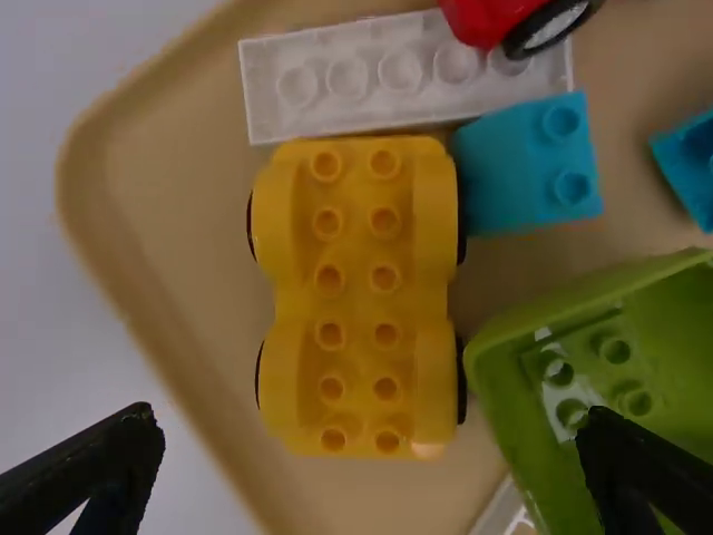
point (400, 271) distance from viewpoint - 0.124 meters
camera range to the tray seen at (168, 146) - 0.152 meters
point (345, 27) distance to camera - 0.132 meters
point (313, 358) z distance from camera - 0.130 meters
